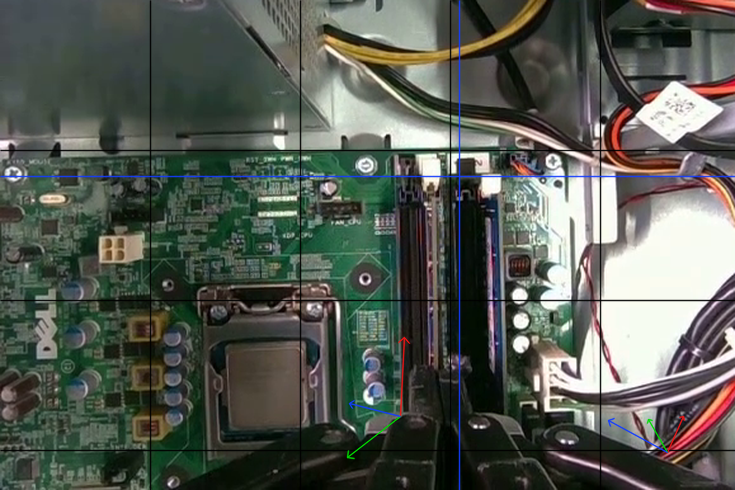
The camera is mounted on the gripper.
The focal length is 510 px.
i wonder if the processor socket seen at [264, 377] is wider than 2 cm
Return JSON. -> {"value": true}
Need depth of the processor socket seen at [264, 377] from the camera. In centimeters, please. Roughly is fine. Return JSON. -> {"value_cm": 19}
